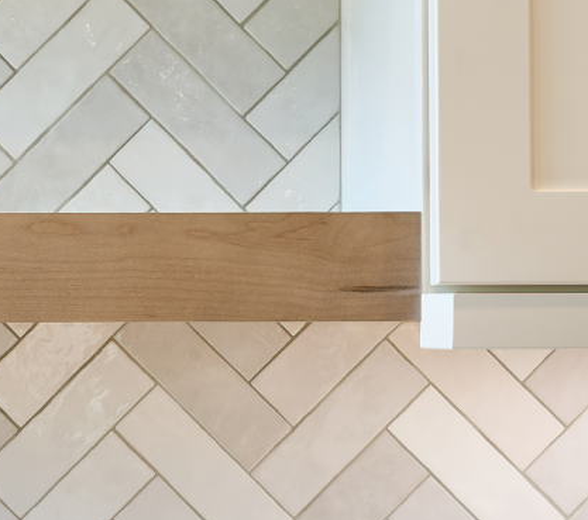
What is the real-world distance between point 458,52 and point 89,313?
322 mm

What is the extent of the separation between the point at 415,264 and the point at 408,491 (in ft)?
1.46

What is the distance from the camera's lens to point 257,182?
3.61 ft

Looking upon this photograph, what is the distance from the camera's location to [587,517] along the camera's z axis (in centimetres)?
111

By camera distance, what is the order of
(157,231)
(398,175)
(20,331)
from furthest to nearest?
1. (20,331)
2. (398,175)
3. (157,231)

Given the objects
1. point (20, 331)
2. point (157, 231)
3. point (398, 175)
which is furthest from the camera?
point (20, 331)

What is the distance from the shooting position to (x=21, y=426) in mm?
1043

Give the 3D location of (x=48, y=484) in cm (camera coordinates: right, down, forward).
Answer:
(-27, 25, 104)

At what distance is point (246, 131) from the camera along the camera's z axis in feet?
3.61

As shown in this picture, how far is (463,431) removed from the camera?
1.11m

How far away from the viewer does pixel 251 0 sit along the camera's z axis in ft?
3.66

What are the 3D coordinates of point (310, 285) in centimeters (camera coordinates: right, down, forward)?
(1, 2, 71)

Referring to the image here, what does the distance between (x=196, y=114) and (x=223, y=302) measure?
0.45 metres

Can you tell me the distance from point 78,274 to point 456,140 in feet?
0.94

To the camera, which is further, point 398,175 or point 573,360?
point 573,360

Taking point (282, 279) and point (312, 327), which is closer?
point (282, 279)

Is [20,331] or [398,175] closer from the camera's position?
[398,175]

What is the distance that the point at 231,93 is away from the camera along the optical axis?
3.62ft

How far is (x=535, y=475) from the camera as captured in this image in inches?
43.7

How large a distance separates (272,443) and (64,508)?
243mm

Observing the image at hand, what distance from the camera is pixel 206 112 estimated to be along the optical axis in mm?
1098

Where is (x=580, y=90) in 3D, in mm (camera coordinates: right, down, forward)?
(202, -120, 726)

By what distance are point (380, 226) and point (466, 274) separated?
0.23 ft
